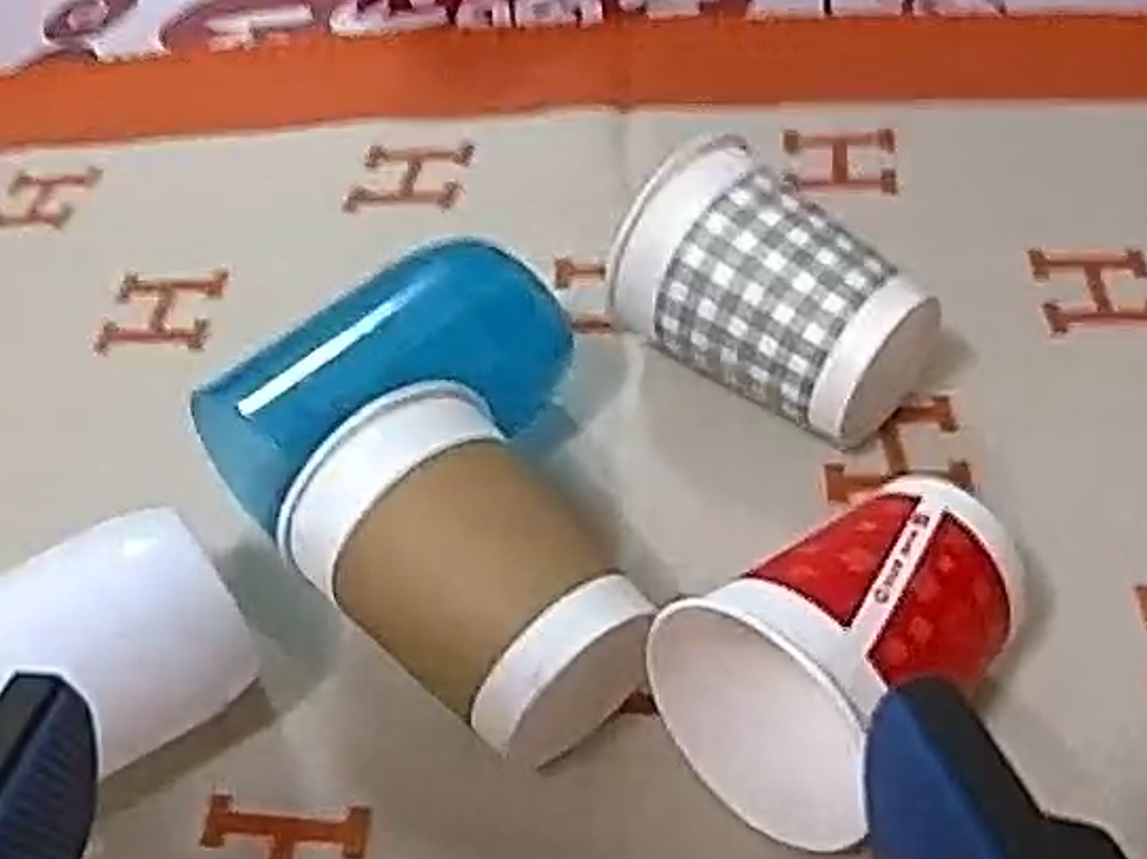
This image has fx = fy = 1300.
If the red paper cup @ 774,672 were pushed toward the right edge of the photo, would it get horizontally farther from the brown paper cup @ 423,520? yes
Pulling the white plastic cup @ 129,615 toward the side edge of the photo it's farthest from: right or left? right
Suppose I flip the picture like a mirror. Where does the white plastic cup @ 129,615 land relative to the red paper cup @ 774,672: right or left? right
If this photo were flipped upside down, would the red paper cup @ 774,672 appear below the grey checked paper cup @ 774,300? no
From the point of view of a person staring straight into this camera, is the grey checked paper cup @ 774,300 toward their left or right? left
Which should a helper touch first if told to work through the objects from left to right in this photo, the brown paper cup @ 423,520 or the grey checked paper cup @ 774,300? the brown paper cup
